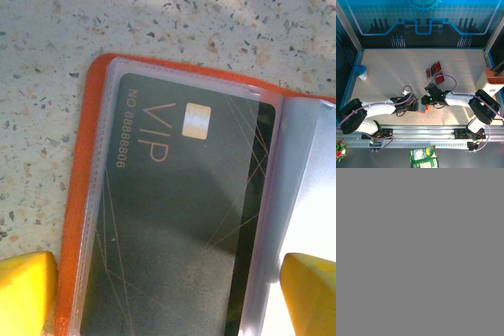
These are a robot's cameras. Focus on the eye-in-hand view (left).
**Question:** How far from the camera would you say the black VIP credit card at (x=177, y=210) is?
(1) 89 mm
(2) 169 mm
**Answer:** 1

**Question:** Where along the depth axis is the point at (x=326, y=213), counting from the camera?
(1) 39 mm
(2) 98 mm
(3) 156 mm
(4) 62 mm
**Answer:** 2

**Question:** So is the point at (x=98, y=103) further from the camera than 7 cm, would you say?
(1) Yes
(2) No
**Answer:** 1

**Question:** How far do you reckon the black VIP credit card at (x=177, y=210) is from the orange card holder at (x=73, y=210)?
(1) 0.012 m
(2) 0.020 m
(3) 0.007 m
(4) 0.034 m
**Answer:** 4

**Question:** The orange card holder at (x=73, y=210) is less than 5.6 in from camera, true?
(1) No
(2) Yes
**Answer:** 2

